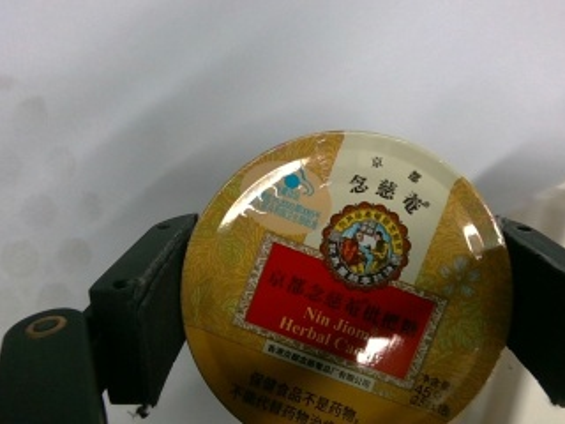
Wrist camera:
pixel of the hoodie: can't see any hoodie
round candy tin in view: yes
